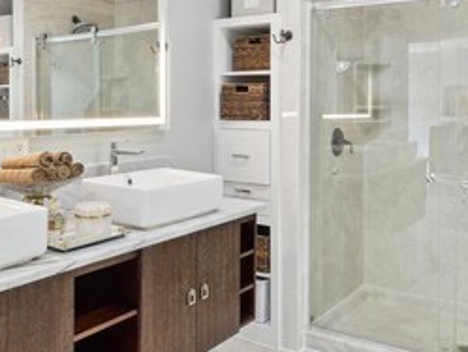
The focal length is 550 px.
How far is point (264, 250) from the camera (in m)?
3.15
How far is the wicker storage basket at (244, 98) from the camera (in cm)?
315.2
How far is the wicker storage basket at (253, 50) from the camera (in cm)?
318.9
